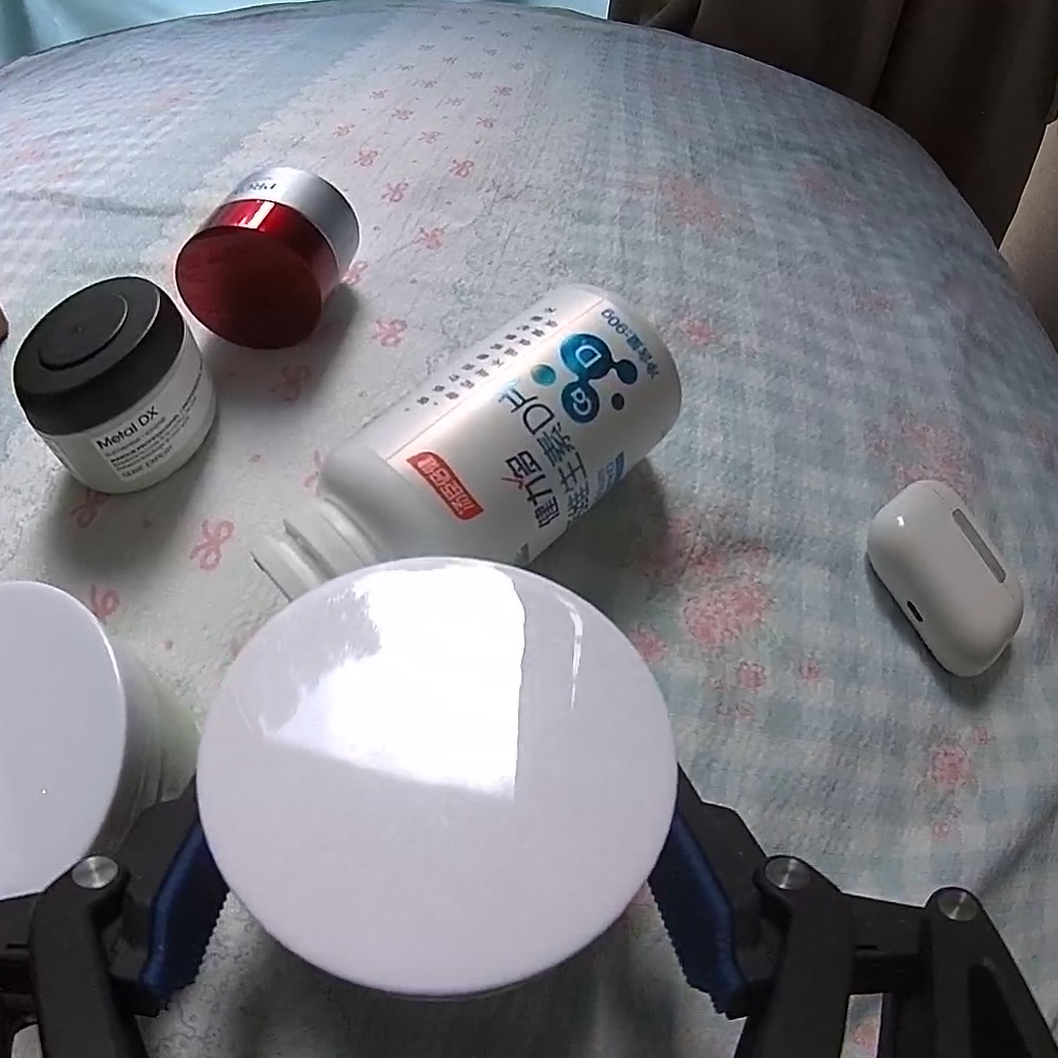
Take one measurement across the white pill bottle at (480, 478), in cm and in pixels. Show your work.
Actual size ≈ 4.4 cm
Edges: (415, 393), (539, 556)
Size in the image = sqrt((539 - 415)^2 + (556 - 393)^2) = 205 px
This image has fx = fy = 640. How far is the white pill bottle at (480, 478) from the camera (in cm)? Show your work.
Depth = focal length * actual size / size in the image = 640 * 4.4 / 205 = 13.7 cm
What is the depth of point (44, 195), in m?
0.27
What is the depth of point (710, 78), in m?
0.34
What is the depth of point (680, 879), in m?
0.08
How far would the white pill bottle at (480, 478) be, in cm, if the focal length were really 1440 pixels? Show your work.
Depth = focal length * actual size / size in the image = 1440 * 4.4 / 205 = 30.9 cm
